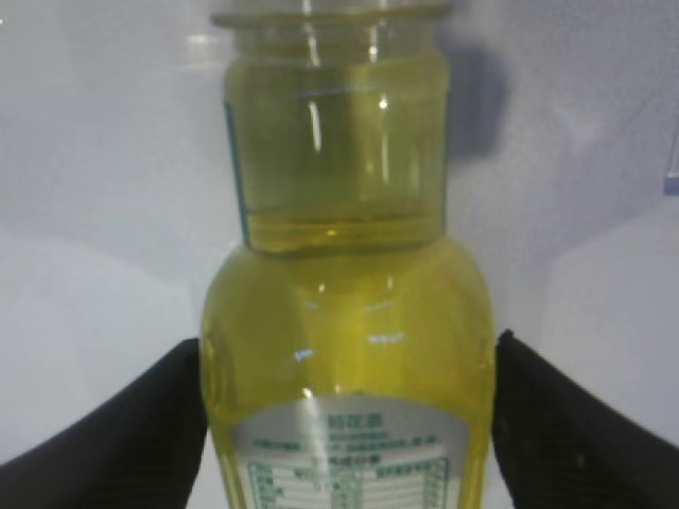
Seen from the camera, the bottle located at (326, 413) lies at a depth of 8.9 centimeters.
The lateral shift required before the jaws line up with the bottle located at (326, 413) is 0.4 centimeters left.
